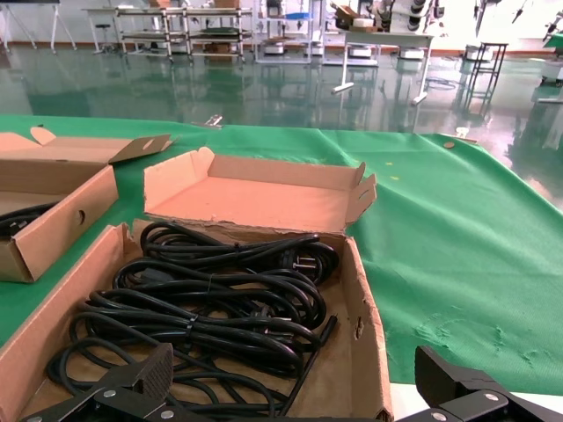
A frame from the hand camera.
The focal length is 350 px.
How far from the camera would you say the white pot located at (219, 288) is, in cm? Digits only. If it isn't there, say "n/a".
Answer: n/a
What's the depth to the surface at (208, 47), in cm? Digits only.
Answer: 483.3
